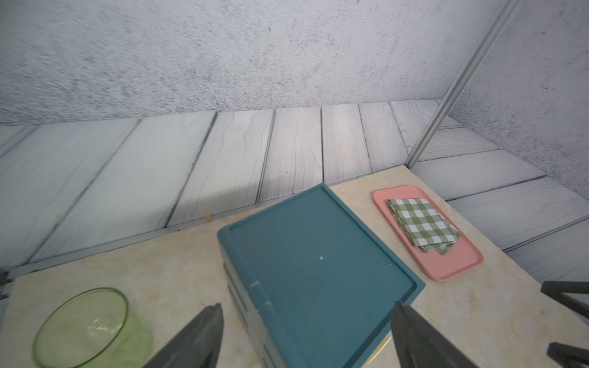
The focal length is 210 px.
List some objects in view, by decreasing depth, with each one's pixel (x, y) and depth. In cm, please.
green checkered cloth: [427, 230]; 60.6 cm
pink tray: [463, 255]; 58.3 cm
teal storage box: [310, 285]; 23.7 cm

